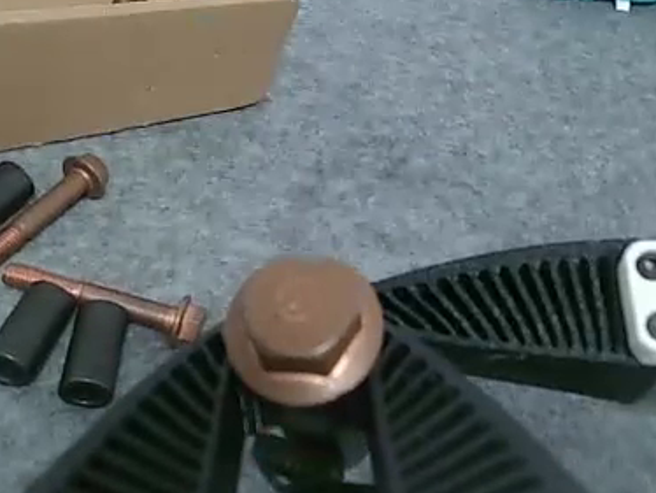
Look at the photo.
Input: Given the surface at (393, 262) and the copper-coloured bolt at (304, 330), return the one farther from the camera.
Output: The surface at (393, 262)
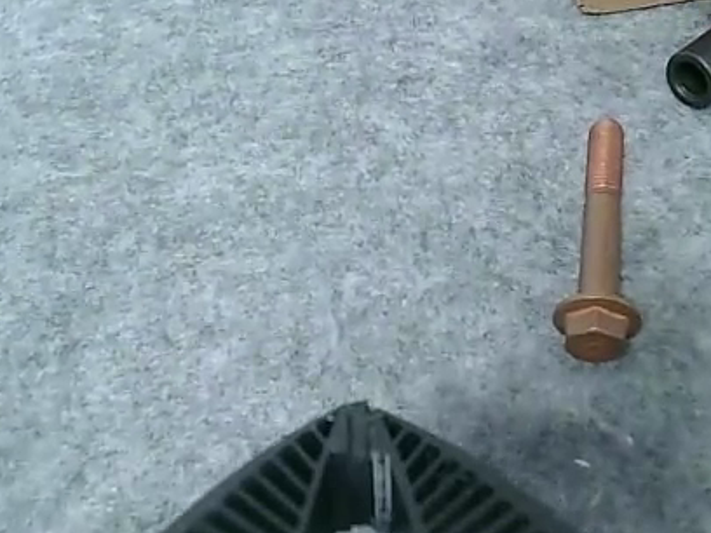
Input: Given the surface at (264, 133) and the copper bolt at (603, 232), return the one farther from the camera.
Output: The surface at (264, 133)
